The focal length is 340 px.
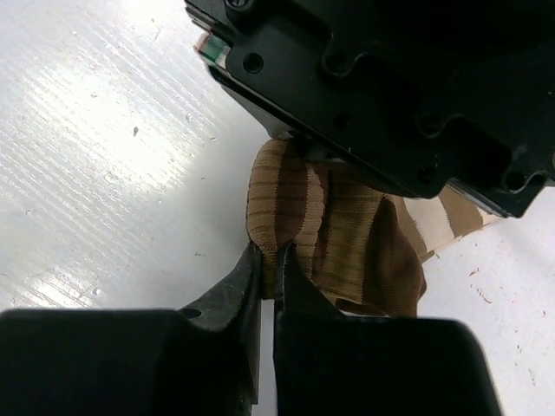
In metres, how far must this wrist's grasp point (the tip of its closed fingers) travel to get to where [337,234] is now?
0.033

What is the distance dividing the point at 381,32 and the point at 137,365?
6.2 cm

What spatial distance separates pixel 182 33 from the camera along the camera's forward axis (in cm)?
16.1

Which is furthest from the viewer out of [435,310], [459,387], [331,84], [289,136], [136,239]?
[435,310]

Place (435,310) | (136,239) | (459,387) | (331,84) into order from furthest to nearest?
(435,310) > (136,239) > (331,84) > (459,387)

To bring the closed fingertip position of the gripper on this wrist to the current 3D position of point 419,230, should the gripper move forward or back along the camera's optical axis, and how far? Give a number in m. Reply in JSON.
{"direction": "forward", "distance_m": 0.040}

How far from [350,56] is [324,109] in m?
0.011

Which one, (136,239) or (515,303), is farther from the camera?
(515,303)

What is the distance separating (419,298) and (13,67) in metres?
0.214

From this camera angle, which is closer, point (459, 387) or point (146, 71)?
point (459, 387)

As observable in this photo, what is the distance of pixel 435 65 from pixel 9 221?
155mm

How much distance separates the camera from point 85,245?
13.9cm

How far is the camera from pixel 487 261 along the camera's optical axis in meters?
0.207

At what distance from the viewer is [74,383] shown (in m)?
0.030

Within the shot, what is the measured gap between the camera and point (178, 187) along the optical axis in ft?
0.502

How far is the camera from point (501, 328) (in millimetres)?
205

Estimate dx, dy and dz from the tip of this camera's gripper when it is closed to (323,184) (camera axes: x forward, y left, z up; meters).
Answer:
(0.001, -0.023, 0.028)

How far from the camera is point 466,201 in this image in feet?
0.659

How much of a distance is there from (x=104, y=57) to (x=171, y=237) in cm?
8.5

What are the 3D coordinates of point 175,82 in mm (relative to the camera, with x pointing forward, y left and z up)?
(158, 51, 57)

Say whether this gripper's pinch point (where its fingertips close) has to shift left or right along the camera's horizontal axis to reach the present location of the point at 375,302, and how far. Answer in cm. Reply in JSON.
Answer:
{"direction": "right", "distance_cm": 4.8}

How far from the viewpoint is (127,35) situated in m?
0.153

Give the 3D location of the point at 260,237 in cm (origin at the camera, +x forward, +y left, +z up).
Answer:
(13.5, 0.9, -1.2)

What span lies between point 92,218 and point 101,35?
0.082 m

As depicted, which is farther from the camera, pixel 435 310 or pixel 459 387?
pixel 435 310

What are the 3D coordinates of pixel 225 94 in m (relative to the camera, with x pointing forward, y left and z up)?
(0.165, 0.029, 0.054)

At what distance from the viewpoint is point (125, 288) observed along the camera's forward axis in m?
0.141
